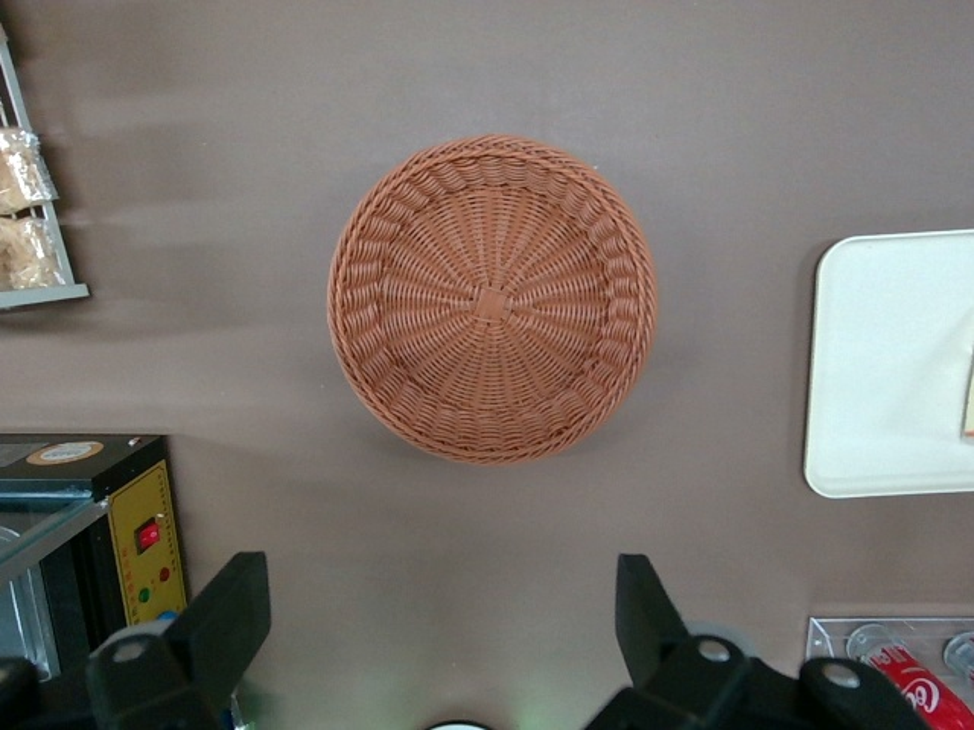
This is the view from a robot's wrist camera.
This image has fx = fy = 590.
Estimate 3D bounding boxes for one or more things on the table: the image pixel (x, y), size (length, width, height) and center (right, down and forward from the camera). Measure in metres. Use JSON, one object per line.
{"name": "round woven basket", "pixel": [492, 298], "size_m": [0.283, 0.283, 0.060], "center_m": [0.004, -0.054, 0.552]}

